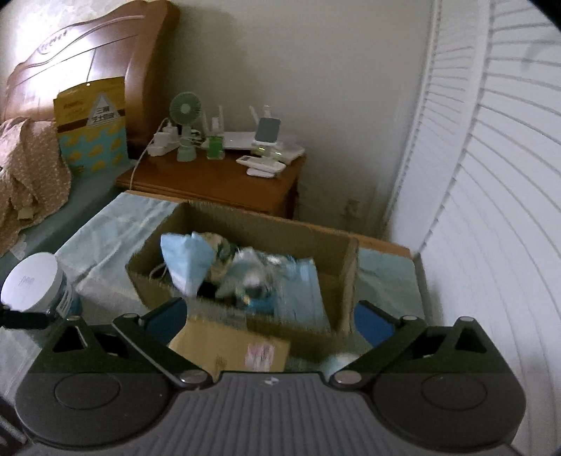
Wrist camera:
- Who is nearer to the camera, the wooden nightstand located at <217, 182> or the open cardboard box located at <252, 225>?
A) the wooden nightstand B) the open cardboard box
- B
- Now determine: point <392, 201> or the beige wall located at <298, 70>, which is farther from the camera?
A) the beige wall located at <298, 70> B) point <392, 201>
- B
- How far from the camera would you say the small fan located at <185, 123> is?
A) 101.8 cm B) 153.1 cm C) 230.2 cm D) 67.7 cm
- D
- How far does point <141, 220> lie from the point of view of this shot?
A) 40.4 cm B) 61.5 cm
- A
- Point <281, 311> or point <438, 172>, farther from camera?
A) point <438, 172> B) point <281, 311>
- A
